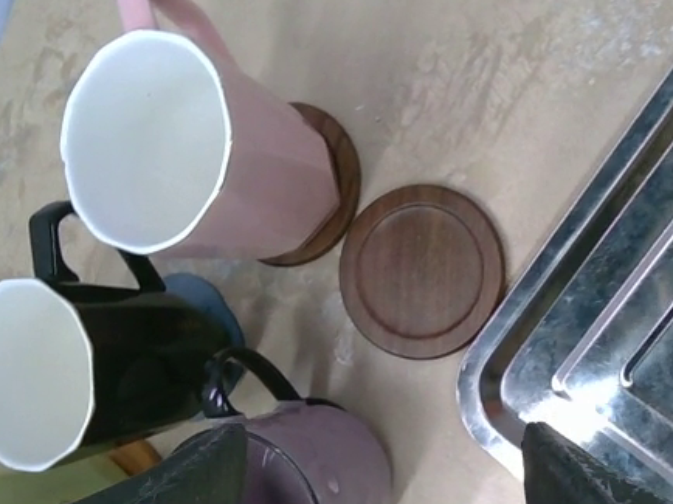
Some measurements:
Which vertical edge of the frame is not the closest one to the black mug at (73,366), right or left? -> Right
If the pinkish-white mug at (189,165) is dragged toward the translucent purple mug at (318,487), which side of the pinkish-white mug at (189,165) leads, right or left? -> Right
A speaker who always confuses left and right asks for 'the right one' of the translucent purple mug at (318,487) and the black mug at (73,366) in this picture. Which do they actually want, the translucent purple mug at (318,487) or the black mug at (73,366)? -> The black mug
